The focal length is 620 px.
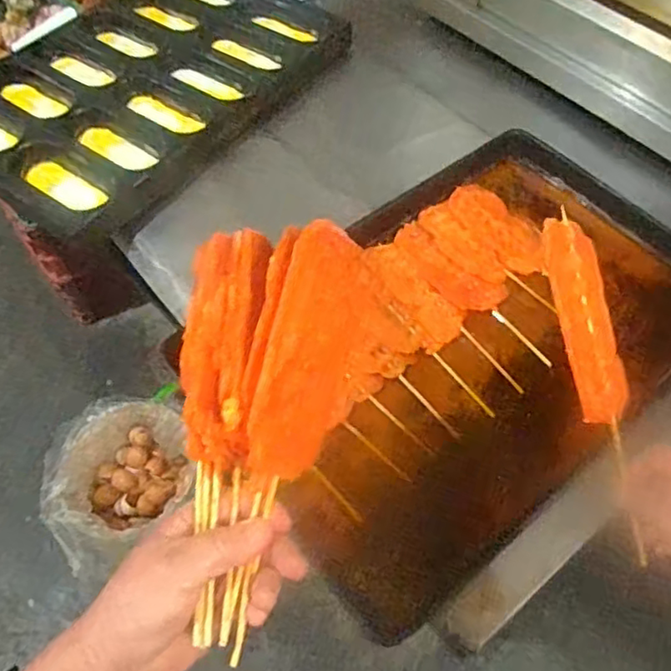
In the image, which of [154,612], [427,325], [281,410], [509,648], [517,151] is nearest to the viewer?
[154,612]

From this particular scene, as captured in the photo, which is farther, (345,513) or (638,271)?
(638,271)

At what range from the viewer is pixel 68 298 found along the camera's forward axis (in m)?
1.678

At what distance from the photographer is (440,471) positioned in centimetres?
66.3

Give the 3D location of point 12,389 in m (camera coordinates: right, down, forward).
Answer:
(-0.872, 0.145, 1.711)

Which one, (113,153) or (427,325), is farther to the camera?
(113,153)

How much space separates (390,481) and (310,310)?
326mm

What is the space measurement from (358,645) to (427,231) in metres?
0.864

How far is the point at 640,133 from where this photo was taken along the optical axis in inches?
39.87

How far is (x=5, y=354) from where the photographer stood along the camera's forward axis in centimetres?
172.3

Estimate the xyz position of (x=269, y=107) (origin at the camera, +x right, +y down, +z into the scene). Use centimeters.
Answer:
(-10.6, -36.8, 100.5)

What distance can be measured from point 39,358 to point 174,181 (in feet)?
3.382

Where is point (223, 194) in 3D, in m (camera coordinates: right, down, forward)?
(-0.167, -0.212, 0.937)

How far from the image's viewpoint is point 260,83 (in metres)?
1.019

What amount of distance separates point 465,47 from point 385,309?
654mm

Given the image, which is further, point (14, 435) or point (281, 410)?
point (14, 435)

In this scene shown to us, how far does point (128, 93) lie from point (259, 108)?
8.86 inches

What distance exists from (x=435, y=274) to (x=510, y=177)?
19.7 centimetres

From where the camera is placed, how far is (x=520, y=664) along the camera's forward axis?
48.13 inches

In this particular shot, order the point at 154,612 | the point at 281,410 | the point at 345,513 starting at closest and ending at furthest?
the point at 154,612
the point at 281,410
the point at 345,513

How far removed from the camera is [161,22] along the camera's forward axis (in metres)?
1.137

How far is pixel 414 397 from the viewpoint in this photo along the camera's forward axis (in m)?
0.710

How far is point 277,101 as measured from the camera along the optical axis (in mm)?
1011
